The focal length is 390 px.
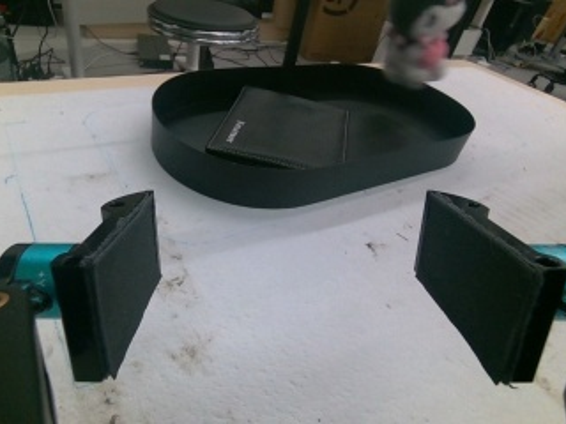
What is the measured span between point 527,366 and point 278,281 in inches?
5.21

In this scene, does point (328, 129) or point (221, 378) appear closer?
point (221, 378)

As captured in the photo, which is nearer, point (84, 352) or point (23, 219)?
point (84, 352)

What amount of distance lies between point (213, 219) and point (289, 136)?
100 millimetres

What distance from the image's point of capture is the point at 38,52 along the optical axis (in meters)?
1.70

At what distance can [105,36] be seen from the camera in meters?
2.11

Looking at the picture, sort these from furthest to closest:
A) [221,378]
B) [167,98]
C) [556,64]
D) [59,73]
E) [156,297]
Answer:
1. [556,64]
2. [59,73]
3. [167,98]
4. [156,297]
5. [221,378]

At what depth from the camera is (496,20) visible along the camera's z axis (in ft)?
10.83

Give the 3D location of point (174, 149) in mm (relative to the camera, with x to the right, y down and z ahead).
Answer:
(-68, -39, 236)

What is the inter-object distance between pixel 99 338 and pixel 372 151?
29.4cm

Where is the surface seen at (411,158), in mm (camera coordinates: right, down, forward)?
(95, -40, 293)

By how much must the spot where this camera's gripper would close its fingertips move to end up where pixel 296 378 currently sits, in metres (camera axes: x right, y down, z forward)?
(0.004, 0.062, 0.047)

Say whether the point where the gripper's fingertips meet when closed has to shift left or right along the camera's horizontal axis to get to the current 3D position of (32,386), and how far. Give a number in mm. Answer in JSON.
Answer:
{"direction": "left", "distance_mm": 33}

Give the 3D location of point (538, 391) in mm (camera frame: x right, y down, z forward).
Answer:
(116, 82, 183)

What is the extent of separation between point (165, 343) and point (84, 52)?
223.8cm

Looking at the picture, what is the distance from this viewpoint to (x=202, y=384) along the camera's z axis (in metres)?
0.15

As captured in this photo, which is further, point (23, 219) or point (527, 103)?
point (527, 103)

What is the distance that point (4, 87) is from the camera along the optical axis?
0.30m

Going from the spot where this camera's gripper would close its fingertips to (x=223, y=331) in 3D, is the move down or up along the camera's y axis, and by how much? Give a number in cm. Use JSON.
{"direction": "down", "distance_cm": 4.6}

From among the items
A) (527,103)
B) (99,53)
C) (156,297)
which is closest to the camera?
(156,297)

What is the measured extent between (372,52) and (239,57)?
834mm

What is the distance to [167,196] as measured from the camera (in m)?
0.23

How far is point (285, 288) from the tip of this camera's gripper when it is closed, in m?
0.09

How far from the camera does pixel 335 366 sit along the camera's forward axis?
0.17 m

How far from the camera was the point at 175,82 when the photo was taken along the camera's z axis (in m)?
0.30

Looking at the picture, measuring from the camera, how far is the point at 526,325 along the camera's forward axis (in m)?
0.07

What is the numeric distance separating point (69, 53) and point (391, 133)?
1.64 metres
